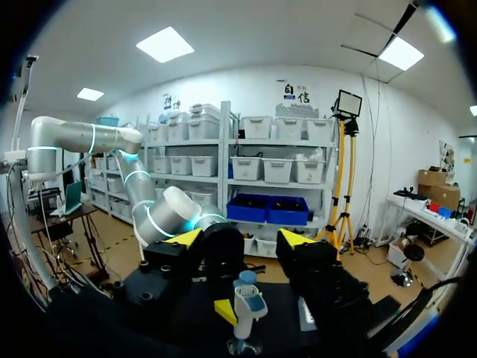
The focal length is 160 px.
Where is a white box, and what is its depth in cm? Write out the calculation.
Location: (277, 168)
Edge pixels: (264, 170), (291, 170)
Span in the image = 291 − 264 = 27 px
Actual span ≈ 24.6 cm
Distance = focal length × actual span ÷ span in the image = 160 × 24.6 ÷ 27 = 145.8 cm
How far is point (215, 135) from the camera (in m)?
1.85
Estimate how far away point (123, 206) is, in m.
2.20
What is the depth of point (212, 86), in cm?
214.9
